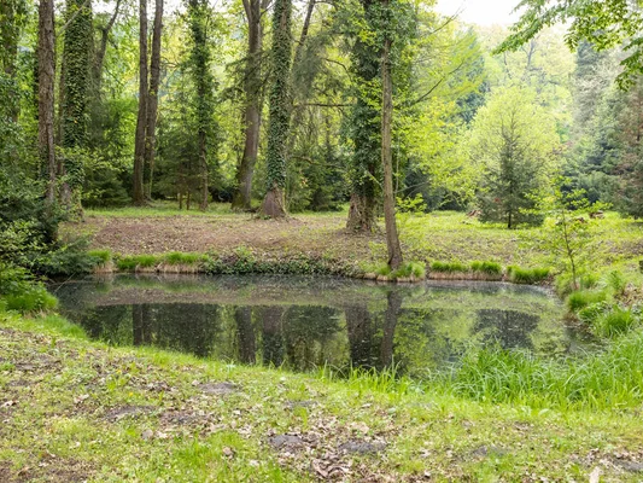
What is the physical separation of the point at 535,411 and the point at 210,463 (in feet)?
9.78

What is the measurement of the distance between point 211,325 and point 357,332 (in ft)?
9.80

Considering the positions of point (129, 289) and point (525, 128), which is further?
point (525, 128)

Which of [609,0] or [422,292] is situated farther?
[422,292]

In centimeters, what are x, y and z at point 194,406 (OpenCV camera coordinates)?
(-120, 156, 485)

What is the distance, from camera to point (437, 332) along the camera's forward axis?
395 inches

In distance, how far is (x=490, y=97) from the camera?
136 ft

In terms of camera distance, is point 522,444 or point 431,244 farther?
point 431,244

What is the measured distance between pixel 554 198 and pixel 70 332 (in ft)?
32.2

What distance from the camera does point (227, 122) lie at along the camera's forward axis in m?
31.4

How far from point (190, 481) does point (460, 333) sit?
736 cm

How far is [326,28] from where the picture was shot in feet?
62.2

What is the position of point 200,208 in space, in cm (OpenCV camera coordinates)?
(-598, -164, 2527)

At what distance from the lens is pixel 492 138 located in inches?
1223

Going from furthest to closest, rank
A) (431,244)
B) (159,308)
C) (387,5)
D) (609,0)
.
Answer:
1. (431,244)
2. (387,5)
3. (159,308)
4. (609,0)

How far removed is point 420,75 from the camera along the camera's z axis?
60.4 ft

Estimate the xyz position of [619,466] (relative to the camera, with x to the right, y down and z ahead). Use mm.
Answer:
(2076, 1569, 3601)

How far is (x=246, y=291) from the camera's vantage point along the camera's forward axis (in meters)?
13.8

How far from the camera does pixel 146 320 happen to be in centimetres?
1066

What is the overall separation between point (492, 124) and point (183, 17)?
1836 cm

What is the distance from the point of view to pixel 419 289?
47.4 ft

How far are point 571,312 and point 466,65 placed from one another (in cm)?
1152

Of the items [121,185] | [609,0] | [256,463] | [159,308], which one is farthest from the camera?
[121,185]
